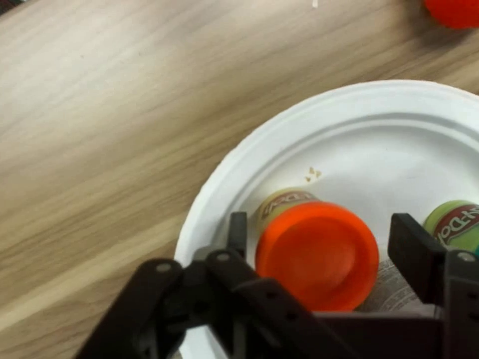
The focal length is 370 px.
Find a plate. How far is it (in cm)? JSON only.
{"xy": [394, 146], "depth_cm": 19.1}
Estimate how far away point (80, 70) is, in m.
0.170
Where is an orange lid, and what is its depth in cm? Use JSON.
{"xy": [317, 251], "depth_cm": 15.4}
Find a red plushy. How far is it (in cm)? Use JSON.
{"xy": [461, 14], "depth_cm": 15.2}
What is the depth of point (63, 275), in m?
0.196
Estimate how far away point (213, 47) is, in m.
0.173
